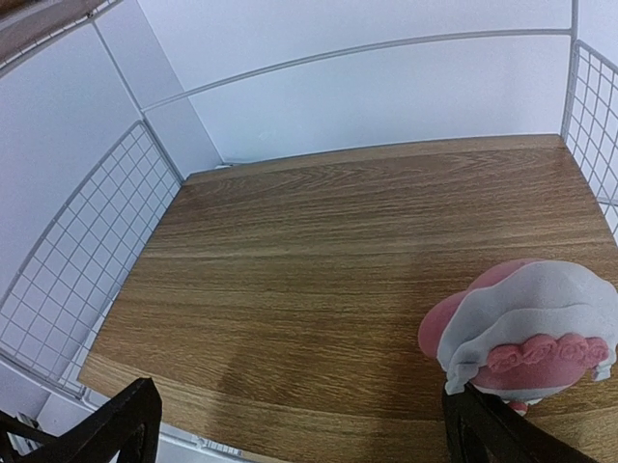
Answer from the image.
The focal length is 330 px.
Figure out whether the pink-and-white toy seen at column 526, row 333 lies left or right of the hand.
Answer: Looks like right.
